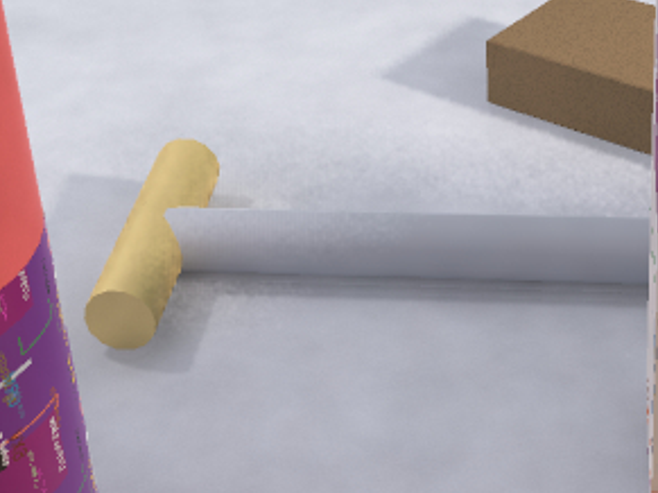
I need to know if the surface at (627, 476) is closer than 30 centimetres to the camera. Write 1 for yes and 0 for no.
Answer: 0
How far away does the hammer located at (362, 245) sit from the point where this was shot?
Answer: About 66.8 centimetres.
From the viewpoint of this shot, is the surface at (595, 116) under 30 centimetres away? Write 1 for yes and 0 for no.
Answer: 0
Please compute the straight-line distance between the surface at (385, 89) and the hammer located at (362, 245).
Answer: About 16.1 centimetres.
Which object has the greater depth, the surface at (446, 80) or the surface at (163, 182)?
Answer: The surface at (446, 80).
the surface at (385, 89) vs the surface at (591, 222), which is further away
Answer: The surface at (385, 89).
Calculate the distance from the surface at (163, 182) to the surface at (591, 222).
Answer: About 17.1 centimetres.
